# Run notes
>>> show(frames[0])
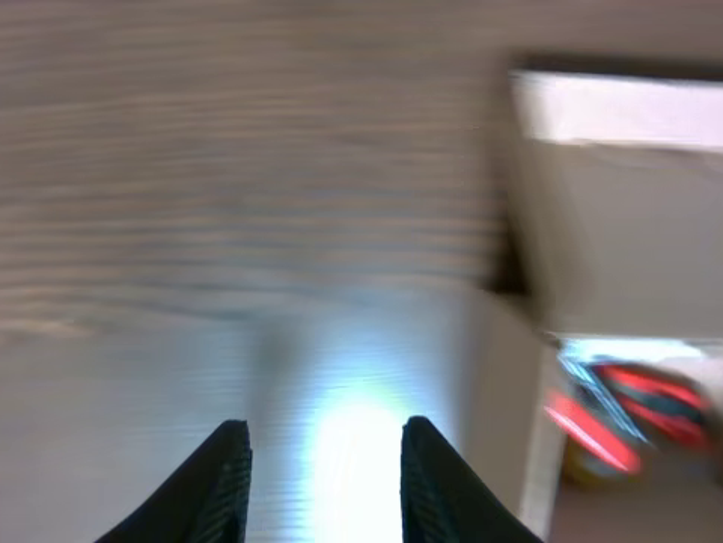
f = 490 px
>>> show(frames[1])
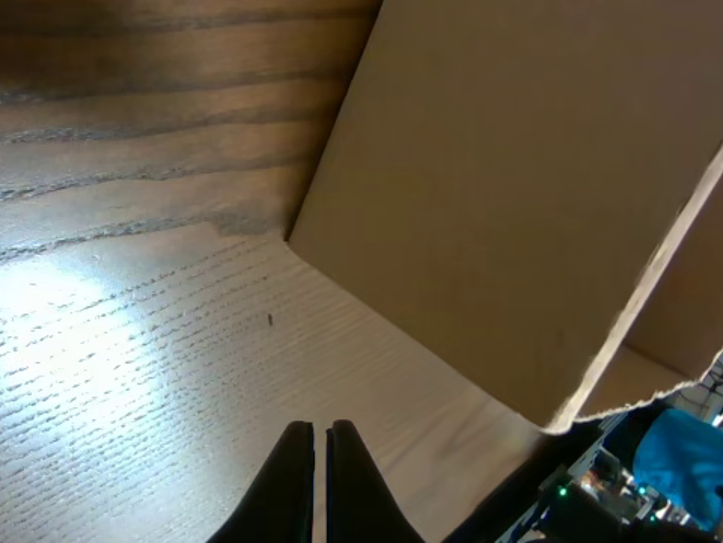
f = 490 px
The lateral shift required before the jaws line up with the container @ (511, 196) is 4.6 cm right.
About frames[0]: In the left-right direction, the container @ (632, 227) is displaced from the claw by 17.4 cm right.
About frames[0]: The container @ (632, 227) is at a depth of 26.9 cm.
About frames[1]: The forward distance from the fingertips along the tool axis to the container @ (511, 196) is 3.9 cm.
